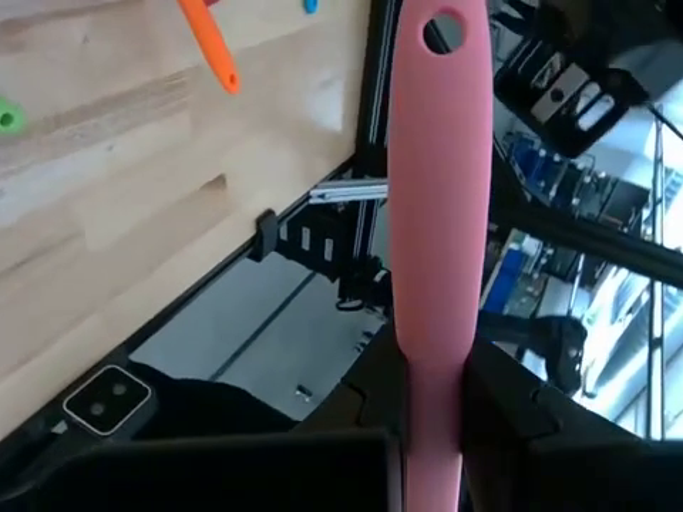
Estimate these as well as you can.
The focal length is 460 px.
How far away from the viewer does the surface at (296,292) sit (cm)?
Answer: 287.7 cm
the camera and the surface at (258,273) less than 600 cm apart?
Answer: Yes
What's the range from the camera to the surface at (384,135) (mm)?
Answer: 635 mm
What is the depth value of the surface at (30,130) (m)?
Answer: 0.253 m
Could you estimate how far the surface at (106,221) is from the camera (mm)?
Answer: 318 mm
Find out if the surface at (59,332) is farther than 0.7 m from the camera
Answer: No
